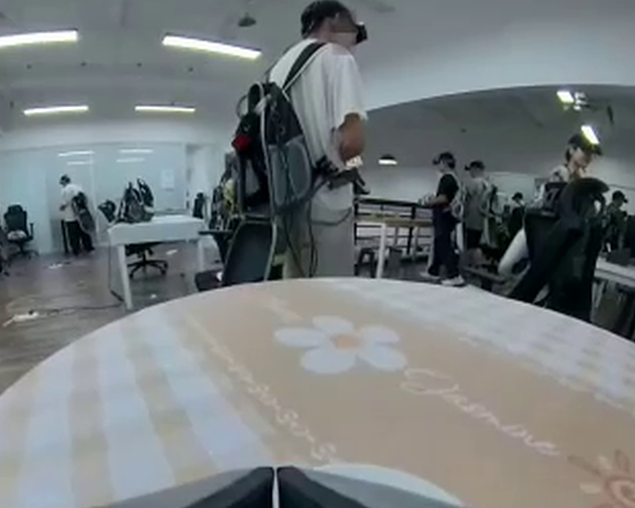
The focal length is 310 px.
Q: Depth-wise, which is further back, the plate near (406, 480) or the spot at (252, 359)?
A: spot at (252, 359)
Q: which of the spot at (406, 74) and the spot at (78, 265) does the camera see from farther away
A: spot at (78, 265)
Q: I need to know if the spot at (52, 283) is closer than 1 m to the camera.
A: no
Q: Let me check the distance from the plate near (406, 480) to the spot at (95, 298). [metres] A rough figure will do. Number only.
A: 3.5
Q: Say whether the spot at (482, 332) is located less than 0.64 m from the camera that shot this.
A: yes
